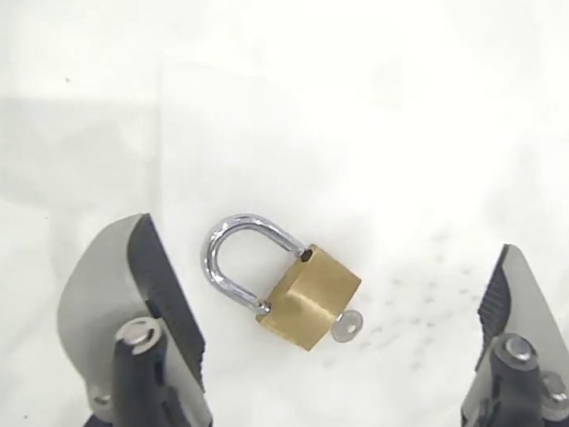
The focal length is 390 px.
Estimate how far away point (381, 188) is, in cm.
20.9
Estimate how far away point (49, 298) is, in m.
0.14
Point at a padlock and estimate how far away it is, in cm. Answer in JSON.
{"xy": [308, 301], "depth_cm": 17.5}
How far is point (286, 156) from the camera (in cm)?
17.8
